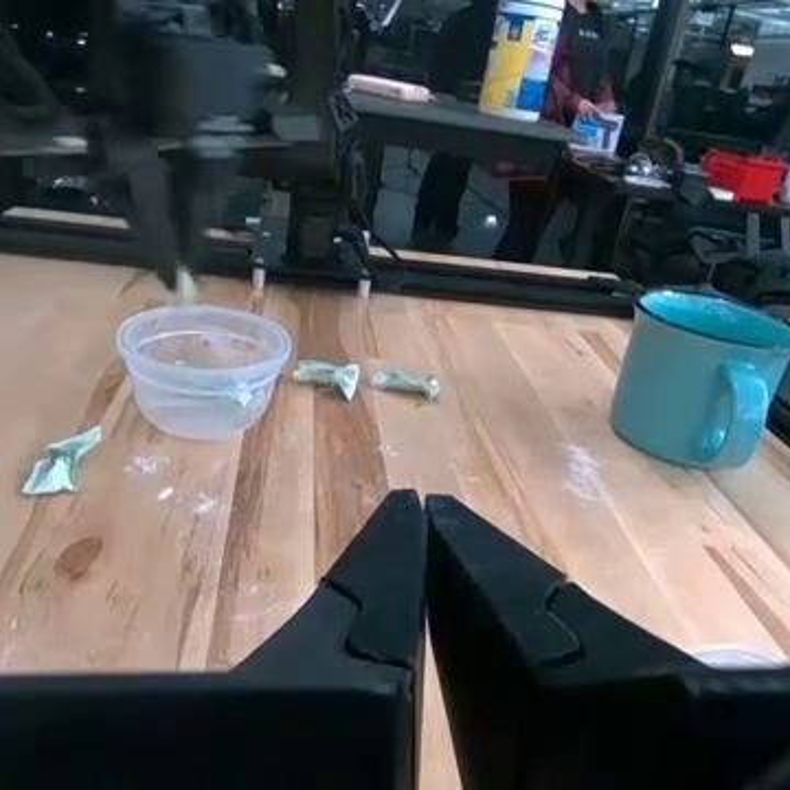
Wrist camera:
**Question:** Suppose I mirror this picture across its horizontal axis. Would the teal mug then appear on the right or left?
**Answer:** Right

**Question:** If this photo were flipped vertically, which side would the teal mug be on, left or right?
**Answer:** Right

